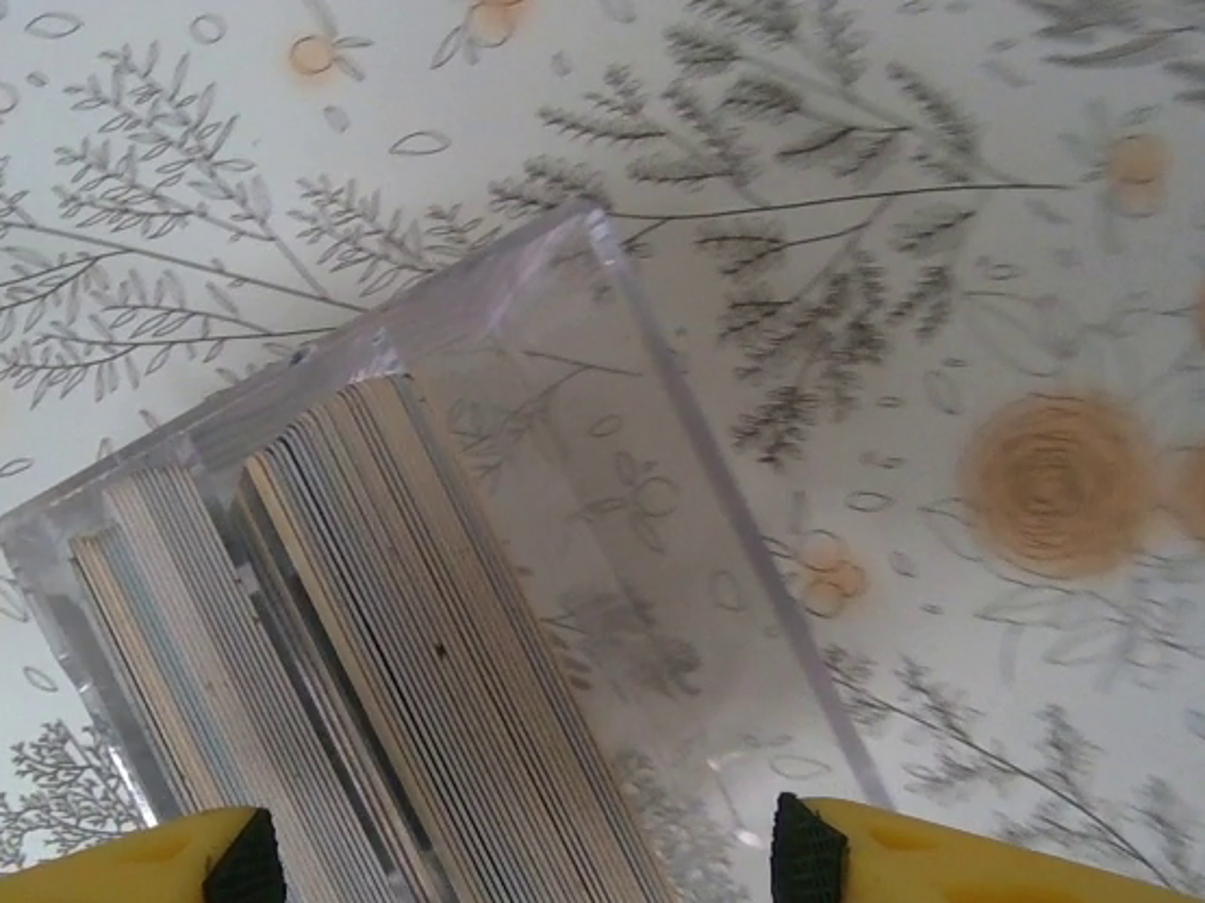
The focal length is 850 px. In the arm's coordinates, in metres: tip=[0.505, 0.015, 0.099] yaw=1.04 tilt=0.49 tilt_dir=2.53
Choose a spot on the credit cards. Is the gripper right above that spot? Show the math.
Credit cards: pixel (446, 739)
Where the gripper would land: (522, 813)
Offset right in the image ≈ -0.009 m
Offset up in the image ≈ 0.010 m
Image right, in the arm's axes = (cos(yaw), sin(yaw)) = (cos(1.04), sin(1.04)) = (0.506, 0.862)
Image up, in the arm's axes = (-sin(yaw), cos(yaw)) = (-0.862, 0.506)
Move = offset right · image right + offset up · image up = -0.009 · (0.506, 0.862) + 0.010 · (-0.862, 0.506) = (-0.013, -0.003) m
Target = tip + move = (0.505, 0.015) + (-0.013, -0.003) = (0.492, 0.012) m
Length of the move = √((-0.013)² + (-0.003)²) = 0.013 m
Lined up (within 0.02 m)? 0.013 < 0.02, so yes
